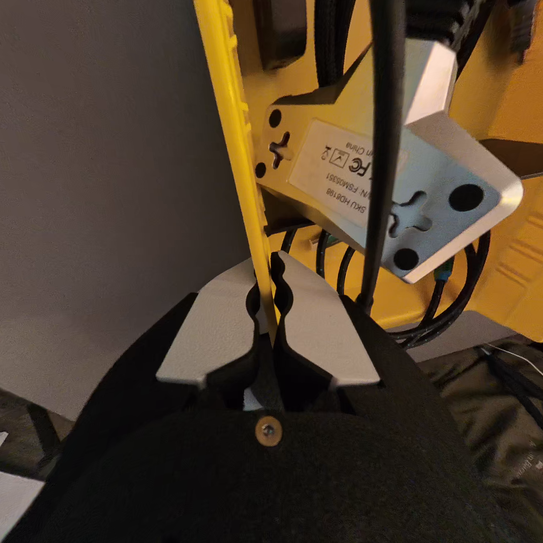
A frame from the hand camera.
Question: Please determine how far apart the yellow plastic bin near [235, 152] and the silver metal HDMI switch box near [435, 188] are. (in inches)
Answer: About 2.4 in

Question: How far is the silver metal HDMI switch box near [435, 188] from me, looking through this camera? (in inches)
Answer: About 2.6 in

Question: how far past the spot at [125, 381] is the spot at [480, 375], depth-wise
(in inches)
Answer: About 13.8 in

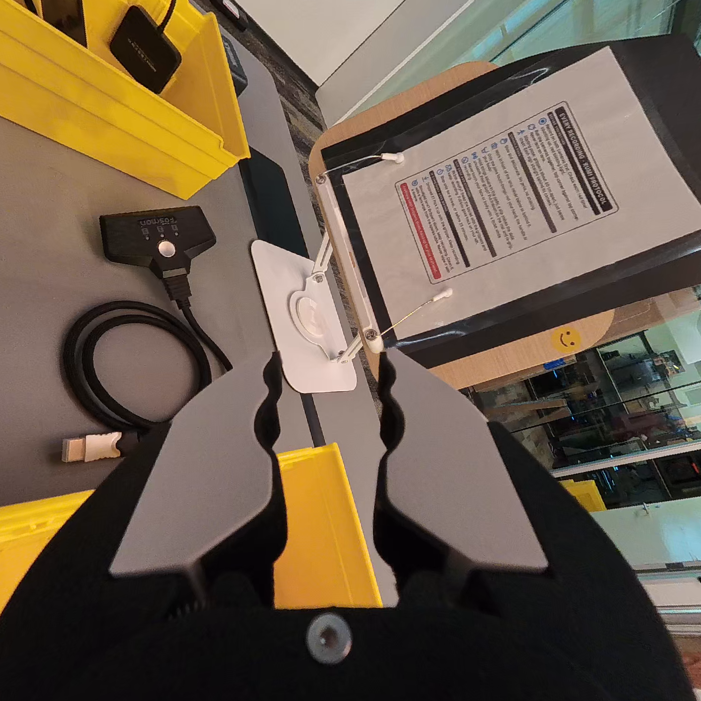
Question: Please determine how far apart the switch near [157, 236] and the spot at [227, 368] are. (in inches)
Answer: About 5.5 in

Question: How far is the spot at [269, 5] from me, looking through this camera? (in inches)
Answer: About 107.2 in

